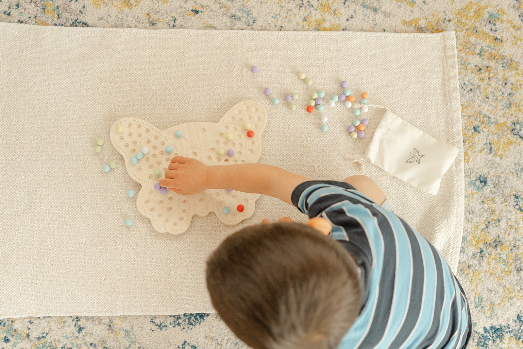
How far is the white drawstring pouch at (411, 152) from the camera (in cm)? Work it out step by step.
Endpoints: (374, 131), (445, 171)
Real size ~ 19.4 cm
Size in pixels = sqrt((445 - 374)**2 + (171 - 131)**2) = 81 px
Focal length ~ 340 px
Depth = focal length * real size / size in pixels = 340 * 19.4 / 81 = 81.4 cm
